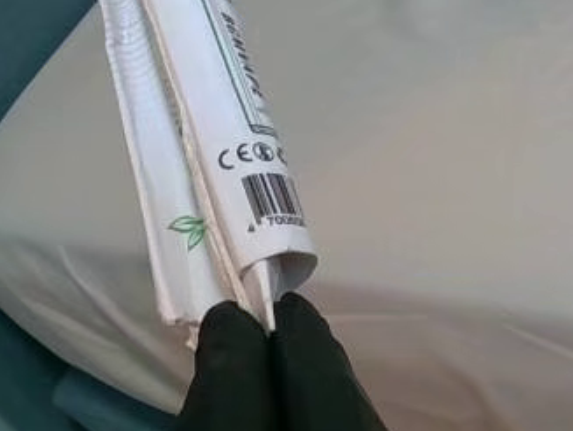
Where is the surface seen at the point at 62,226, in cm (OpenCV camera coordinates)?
(-13.5, 0.7, 42.1)

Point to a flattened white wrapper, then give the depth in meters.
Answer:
(186,88), 0.132 meters

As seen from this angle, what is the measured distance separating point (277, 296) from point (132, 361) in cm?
35.6

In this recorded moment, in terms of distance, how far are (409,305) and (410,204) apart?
0.163 feet

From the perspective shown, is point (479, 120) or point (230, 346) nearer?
point (230, 346)

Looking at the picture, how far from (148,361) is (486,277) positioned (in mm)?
230

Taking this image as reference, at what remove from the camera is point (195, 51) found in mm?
135

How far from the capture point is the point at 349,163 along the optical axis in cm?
35.0

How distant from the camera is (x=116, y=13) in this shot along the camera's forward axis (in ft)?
0.520

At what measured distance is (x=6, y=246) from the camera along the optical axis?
17.75 inches

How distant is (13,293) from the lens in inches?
18.80

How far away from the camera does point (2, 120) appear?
0.547 meters

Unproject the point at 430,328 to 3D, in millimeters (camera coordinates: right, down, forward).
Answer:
(56, 44, 286)

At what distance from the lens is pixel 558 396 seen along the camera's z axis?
0.267m

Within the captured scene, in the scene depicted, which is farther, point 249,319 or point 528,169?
point 528,169

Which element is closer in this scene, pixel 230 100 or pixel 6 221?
pixel 230 100

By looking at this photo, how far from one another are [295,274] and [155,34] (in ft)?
0.210

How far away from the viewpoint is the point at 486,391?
0.284 metres
